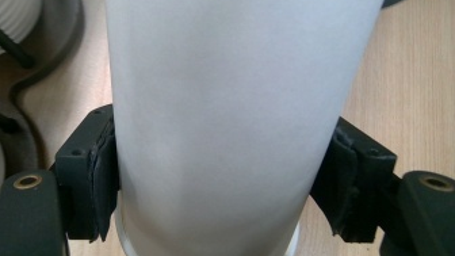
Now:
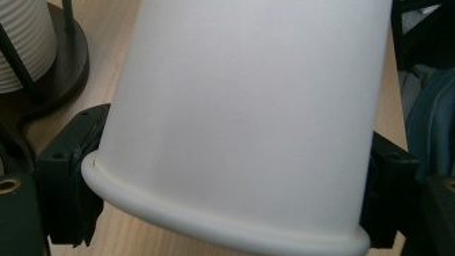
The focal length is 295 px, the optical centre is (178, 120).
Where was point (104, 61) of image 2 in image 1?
[102, 5]
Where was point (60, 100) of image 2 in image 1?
[54, 61]
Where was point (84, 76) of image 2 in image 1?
[79, 27]
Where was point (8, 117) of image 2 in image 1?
out of view
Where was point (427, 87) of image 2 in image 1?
out of view
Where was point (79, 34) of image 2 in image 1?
out of view
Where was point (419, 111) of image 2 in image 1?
out of view
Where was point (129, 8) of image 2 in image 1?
out of view
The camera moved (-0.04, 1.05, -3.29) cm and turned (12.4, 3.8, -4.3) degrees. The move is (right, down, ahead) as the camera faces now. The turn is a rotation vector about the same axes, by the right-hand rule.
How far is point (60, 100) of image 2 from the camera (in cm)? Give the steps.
In image 1: (54, 61)
Lens distortion: small
Corrected for the turn = (54, 61) rotated by (-12.4, -3.8, 4.3) degrees = (36, 115)
Parallax in x = 36 - 60 = -24 px
Pixels from centre = 36 - 178 = -142 px
Depth = (focal length × move right - pixels from centre × move ahead) / parallax = (295 × (-0.04) - (-142) × (-3.29)) / (-24) = (-11.8 - 467.18) / (-24) = -478.98 / (-24) = 20.0 cm
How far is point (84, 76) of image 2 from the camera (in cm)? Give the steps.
In image 1: (79, 27)
Lens distortion: small
Corrected for the turn = (79, 27) rotated by (-12.4, -3.8, 4.3) degrees = (67, 85)
Parallax in x = 67 - 84 = -17 px
Pixels from centre = 67 - 178 = -111 px
Depth = (focal length × move right - pixels from centre × move ahead) / parallax = (295 × (-0.04) - (-111) × (-3.29)) / (-17) = (-11.8 - 365.19) / (-17) = -376.99 / (-17) = 22.2 cm
